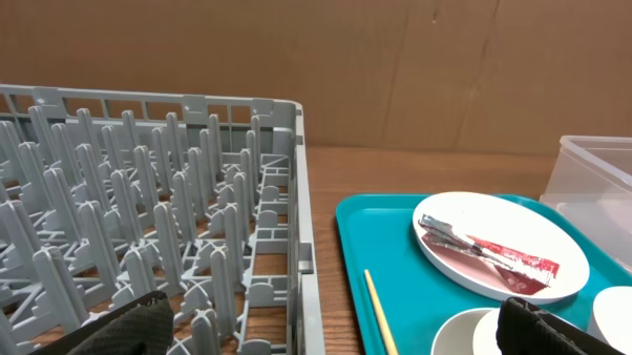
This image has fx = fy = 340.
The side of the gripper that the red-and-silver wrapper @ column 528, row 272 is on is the right.
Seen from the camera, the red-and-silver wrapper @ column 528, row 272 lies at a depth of 12.3 in.
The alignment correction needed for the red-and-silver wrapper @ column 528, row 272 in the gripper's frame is 7.0 in right and 5.2 in down.
